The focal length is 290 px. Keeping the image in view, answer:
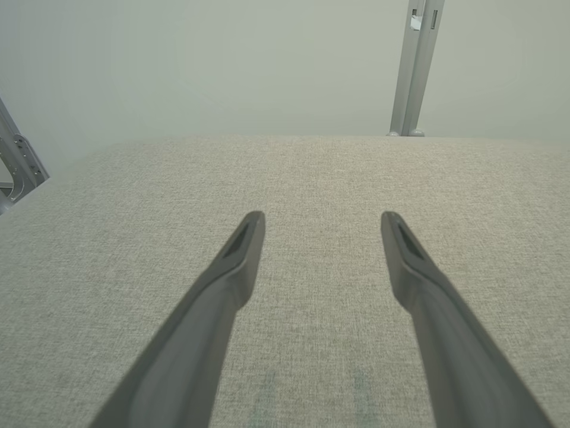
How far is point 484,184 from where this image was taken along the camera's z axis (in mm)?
274

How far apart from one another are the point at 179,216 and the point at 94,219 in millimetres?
82

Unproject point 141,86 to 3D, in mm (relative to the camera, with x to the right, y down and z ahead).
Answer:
(-330, -298, 691)

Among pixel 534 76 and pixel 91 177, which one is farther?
pixel 534 76

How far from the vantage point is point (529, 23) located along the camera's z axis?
1.676ft

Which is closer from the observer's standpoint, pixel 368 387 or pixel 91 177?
pixel 368 387

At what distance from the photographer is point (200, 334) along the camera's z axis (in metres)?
0.066

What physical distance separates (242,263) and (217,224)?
7.19 inches

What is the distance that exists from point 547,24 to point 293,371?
2.605 ft

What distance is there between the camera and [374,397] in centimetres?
15.0

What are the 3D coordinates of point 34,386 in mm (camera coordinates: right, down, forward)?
(-140, 97, 171)

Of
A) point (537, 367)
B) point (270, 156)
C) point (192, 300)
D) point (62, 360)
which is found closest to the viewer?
point (192, 300)

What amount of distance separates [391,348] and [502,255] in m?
0.119

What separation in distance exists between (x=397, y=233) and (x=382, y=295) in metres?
0.117

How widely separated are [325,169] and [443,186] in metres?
0.124

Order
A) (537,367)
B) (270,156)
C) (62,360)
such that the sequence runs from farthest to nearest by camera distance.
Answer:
(270,156) → (62,360) → (537,367)

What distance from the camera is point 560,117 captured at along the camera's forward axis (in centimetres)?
61.8

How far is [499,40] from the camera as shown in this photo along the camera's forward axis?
54.1 cm

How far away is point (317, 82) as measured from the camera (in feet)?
2.089

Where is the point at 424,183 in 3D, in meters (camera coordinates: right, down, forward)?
(0.144, -0.032, 0.283)

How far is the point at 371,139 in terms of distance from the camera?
1.271 feet

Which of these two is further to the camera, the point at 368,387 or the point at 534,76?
the point at 534,76

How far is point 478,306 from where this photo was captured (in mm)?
177
